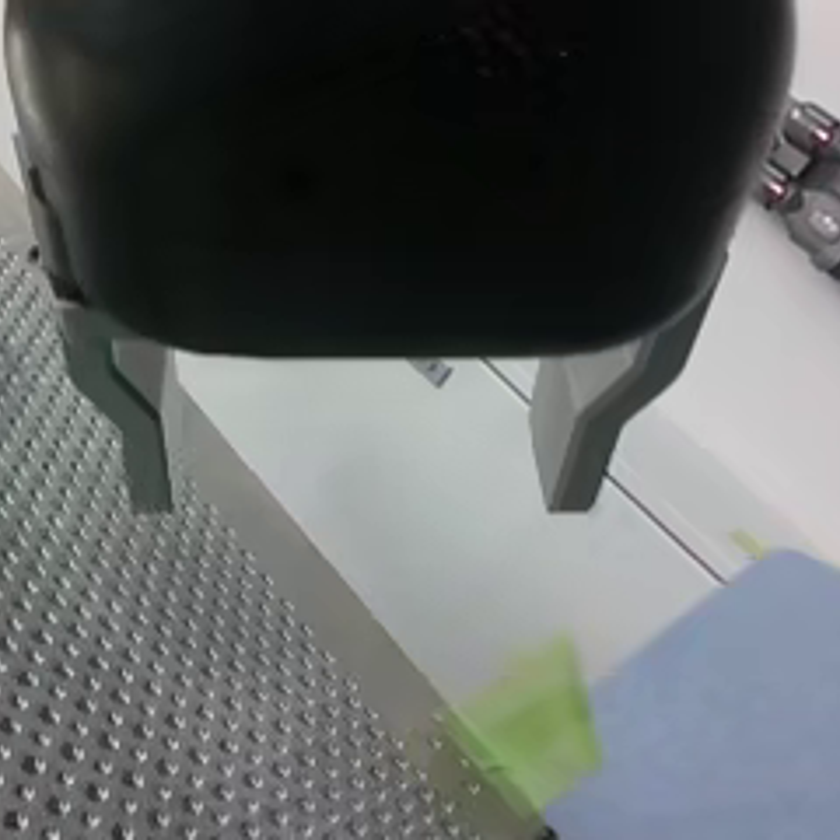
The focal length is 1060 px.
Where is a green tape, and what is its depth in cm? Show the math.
Position in the image: (519, 729)
Endpoints: (483, 771), (586, 692)
Size in the image = √((586 - 483)² + (771 - 692)²) = 130 px
True size ≈ 7.3 cm
Depth = focal length · true size / size in the image = 1060 · 7.3 / 130 = 59.5 cm
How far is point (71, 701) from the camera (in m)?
0.471
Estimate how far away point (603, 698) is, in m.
0.830
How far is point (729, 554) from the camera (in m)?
0.977
